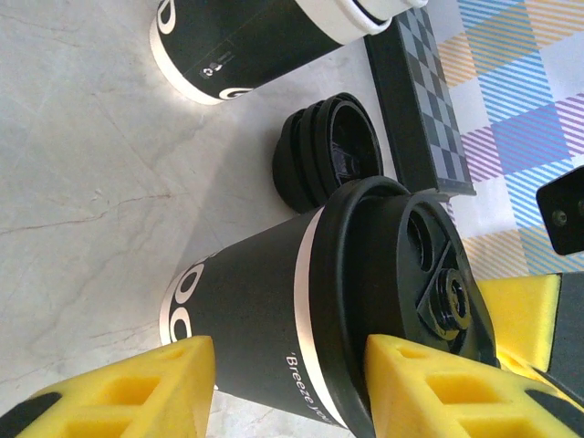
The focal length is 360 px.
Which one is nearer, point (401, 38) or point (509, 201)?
point (401, 38)

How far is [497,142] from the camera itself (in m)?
0.58

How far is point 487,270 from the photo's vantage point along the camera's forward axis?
58.4 cm

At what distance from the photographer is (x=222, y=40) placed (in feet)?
0.55

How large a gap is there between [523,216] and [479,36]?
31.4 centimetres

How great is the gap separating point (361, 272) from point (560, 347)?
0.266 ft

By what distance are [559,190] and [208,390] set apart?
0.20 m

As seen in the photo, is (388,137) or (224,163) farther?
(388,137)

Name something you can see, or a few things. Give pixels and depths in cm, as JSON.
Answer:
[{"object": "cup", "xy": [265, 319], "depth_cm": 10.8}]

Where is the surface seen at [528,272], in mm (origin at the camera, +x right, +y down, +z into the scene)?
(374, 81, 548)

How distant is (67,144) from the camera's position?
0.504 ft

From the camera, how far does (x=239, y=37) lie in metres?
0.16

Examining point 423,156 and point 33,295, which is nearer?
point 33,295

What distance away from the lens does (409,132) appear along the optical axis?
416mm

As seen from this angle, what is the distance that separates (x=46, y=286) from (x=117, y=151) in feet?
0.22

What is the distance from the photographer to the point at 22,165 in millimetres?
139

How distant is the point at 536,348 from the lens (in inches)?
4.71

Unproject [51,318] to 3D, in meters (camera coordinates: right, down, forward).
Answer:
(-0.090, 0.037, 0.135)
